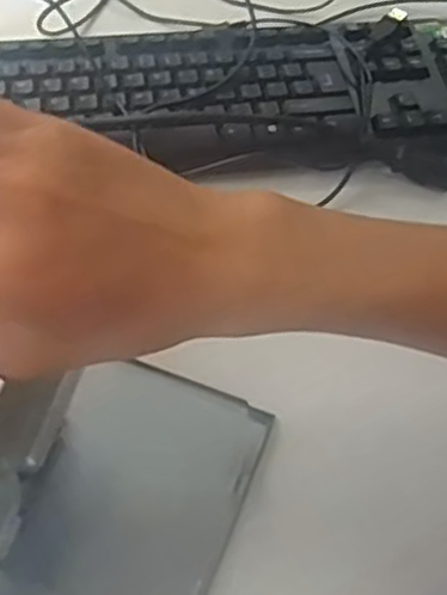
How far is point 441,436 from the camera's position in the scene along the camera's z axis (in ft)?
1.350

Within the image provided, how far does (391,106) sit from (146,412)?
27.9 cm

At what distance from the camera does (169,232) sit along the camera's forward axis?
0.877ft

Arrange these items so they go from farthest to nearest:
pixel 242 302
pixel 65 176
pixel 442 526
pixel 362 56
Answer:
pixel 362 56 → pixel 442 526 → pixel 242 302 → pixel 65 176

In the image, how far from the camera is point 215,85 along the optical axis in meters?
0.553

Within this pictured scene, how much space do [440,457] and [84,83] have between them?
1.126ft

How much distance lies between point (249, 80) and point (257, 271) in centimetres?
31.5

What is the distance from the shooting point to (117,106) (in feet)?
1.769

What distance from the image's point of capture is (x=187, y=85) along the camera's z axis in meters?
0.553

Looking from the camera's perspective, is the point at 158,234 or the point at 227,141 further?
the point at 227,141

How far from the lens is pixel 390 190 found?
0.534 m

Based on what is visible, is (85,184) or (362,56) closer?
(85,184)

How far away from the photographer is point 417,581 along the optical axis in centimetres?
39.7

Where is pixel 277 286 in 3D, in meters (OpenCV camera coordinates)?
(0.019, -0.004, 0.280)

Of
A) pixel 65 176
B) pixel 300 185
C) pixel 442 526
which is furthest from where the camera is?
pixel 300 185

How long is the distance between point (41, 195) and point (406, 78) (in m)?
0.400

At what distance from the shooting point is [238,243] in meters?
0.276

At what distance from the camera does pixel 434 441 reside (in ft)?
1.352

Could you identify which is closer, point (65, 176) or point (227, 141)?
point (65, 176)

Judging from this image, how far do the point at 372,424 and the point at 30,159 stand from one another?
0.247 m

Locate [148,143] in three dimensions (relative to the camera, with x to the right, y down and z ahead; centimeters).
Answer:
(-4.9, -10.1, 51.5)

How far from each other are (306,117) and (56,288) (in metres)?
0.336

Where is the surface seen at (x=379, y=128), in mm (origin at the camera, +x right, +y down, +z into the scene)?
(108, -117, 541)
